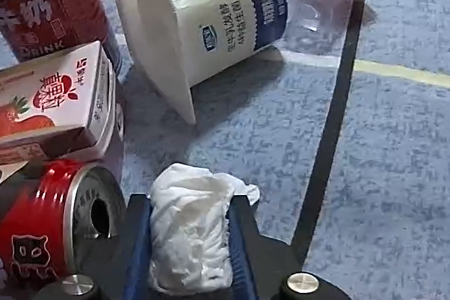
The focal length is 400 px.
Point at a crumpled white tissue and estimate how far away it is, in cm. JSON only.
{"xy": [191, 238], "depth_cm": 10.9}
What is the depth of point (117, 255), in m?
0.090
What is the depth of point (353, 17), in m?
0.188
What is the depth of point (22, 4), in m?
0.147
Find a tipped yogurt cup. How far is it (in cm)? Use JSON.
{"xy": [214, 17], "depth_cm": 14.7}
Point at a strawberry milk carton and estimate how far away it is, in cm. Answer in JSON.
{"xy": [39, 102], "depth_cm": 14.9}
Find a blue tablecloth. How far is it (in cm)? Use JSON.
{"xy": [447, 166], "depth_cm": 12.4}
